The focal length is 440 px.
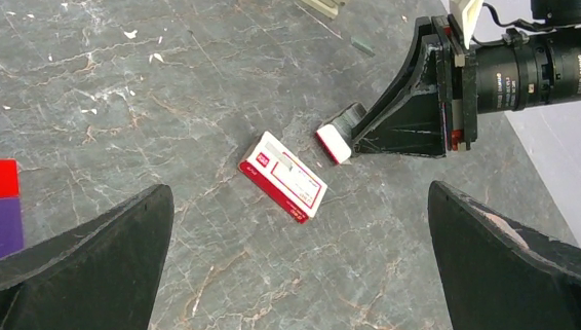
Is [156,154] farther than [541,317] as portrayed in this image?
Yes

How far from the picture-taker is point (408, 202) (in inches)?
17.47

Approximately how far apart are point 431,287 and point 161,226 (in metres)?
0.332

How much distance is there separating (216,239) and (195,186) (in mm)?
38

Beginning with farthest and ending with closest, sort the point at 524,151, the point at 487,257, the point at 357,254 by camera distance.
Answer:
the point at 524,151
the point at 357,254
the point at 487,257

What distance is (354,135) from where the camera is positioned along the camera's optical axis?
400 mm

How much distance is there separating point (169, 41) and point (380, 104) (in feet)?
0.598

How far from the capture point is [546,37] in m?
0.322

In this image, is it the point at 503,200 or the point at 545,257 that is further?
the point at 503,200

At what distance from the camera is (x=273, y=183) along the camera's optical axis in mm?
329

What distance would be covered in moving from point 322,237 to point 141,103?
0.558 ft

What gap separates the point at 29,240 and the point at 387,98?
28.0cm

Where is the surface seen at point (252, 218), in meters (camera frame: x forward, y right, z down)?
(0.322, -0.027, 0.038)

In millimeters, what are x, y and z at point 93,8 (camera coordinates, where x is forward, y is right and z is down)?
(316, -141, -112)

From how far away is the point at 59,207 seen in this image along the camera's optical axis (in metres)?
0.249

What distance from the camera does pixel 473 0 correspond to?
11.76 inches

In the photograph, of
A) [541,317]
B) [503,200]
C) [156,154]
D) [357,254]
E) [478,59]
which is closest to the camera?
[541,317]

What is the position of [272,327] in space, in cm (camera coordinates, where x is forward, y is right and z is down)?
(29.6, -1.1, 10.5)

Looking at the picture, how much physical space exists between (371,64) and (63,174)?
0.366 meters

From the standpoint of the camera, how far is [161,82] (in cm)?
32.4

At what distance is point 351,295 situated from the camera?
348 mm

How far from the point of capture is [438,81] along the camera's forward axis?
0.323 metres

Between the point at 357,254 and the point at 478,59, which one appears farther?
the point at 357,254
